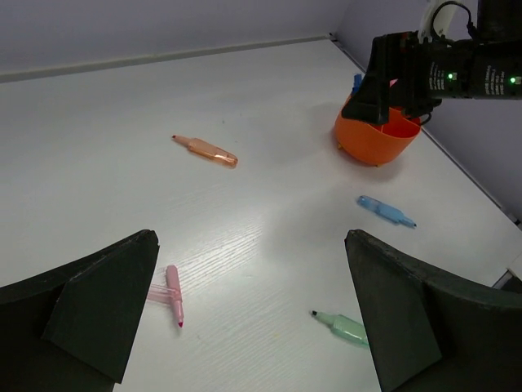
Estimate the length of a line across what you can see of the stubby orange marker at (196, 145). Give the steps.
True span ≈ 11.7 cm
Opposite edges: (172, 136), (237, 162)
Apparent span = √((237 - 172)² + (162 - 136)²) = 70 px
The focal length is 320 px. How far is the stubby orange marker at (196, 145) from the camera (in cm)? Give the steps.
Distance from the camera = focal length × true span / apparent span = 320 × 11.7 / 70 = 53.5 cm
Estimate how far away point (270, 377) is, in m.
0.381
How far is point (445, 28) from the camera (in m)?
0.365
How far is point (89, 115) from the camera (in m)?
0.518
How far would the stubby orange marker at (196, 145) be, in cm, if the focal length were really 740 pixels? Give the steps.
Distance from the camera = focal length × true span / apparent span = 740 × 11.7 / 70 = 123.7 cm
